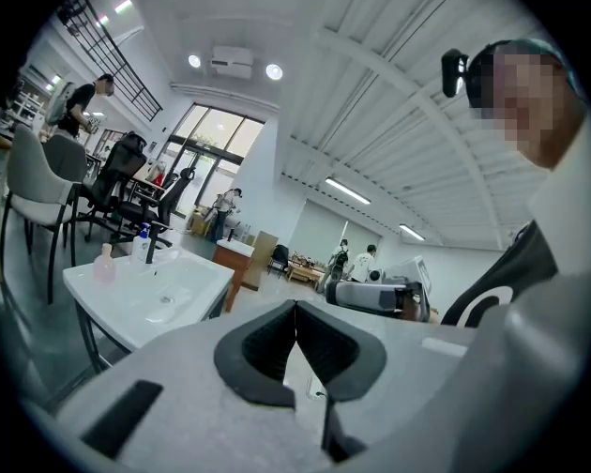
(1) How far away from the viewer does the point at (214, 297) sit in feet?
Solution: Roughly 1.7ft.
(2) Need the farther of the point at (371, 239) and the point at (261, 178) from the camera.
Solution: The point at (371, 239).
(3) Let me know the depth of the point at (220, 217). (Unit: feet)
Solution: Roughly 10.8ft.
(4) What is the depth value of the point at (225, 169) in feet?
Solution: Roughly 14.0ft.
(5) Is the camera more than 30ft away from the point at (242, 202)?
Solution: No.
(6) From where this photo was taken, how far away is the point at (234, 216) in feet?
Solution: Roughly 13.6ft.
